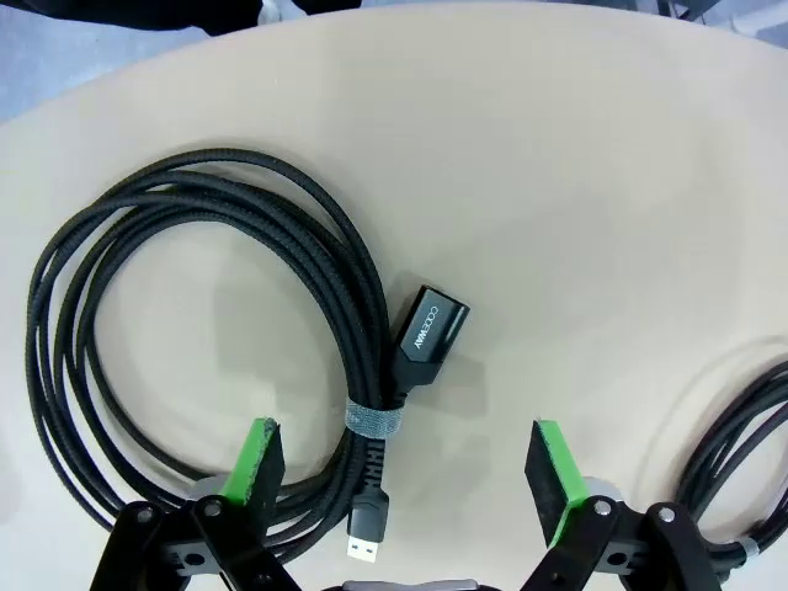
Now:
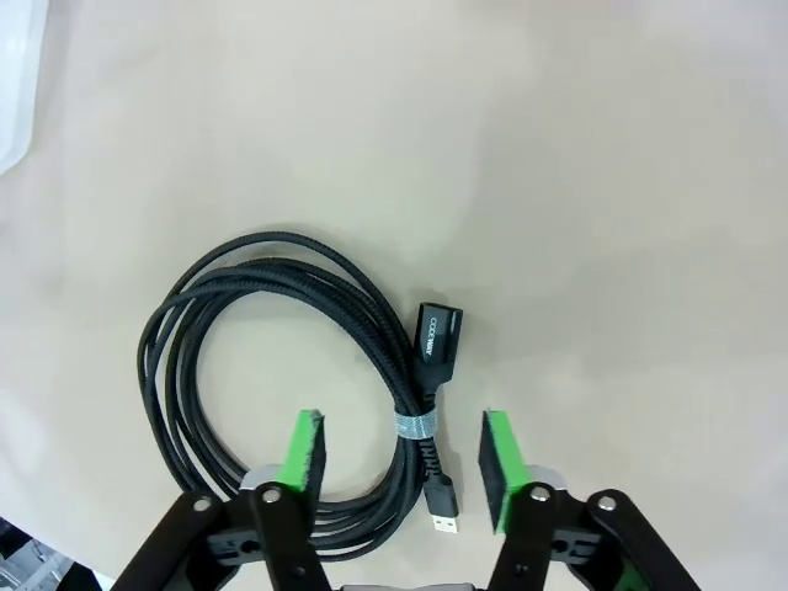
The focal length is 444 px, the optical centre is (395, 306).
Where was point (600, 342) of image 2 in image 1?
out of view
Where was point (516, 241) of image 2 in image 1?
out of view
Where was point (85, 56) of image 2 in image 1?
out of view
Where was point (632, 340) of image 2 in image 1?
out of view
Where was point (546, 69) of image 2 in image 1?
out of view
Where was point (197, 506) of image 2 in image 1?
on the gripper
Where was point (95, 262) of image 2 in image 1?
out of view
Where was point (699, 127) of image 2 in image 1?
out of view
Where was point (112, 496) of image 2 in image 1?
out of view
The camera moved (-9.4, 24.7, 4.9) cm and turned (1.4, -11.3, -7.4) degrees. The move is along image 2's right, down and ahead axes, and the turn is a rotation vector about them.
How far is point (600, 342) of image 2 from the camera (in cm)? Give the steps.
Same point in image 1: out of view, so can't triangulate
Estimated depth ≈ 17.1 cm
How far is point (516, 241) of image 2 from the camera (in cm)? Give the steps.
Same point in image 1: out of view, so can't triangulate
Estimated depth ≈ 17.0 cm
